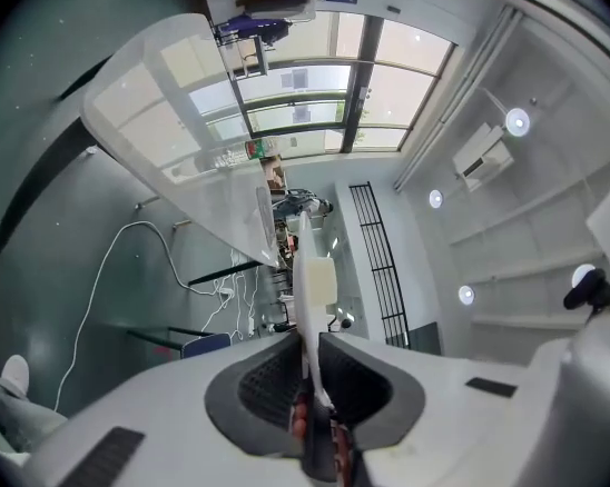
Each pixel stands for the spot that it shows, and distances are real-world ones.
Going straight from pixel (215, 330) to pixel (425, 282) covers 5.38 metres.
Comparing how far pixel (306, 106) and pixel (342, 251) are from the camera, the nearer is pixel (306, 106).
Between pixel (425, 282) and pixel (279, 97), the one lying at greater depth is pixel (425, 282).
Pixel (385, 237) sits 4.78 metres from the camera.
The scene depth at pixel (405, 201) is 5.13 metres.
